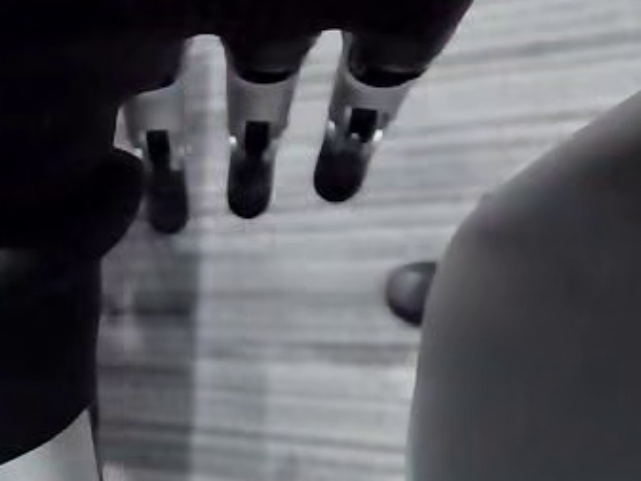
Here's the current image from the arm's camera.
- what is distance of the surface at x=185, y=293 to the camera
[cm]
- Looks like 61.2 cm.
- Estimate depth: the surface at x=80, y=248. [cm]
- It's roughly 5.6 cm from the lens.
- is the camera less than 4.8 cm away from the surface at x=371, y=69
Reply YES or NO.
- NO.
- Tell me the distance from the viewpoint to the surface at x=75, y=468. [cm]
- I'd estimate 6.6 cm.
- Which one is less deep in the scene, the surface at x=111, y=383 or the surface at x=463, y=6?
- That's the surface at x=463, y=6.
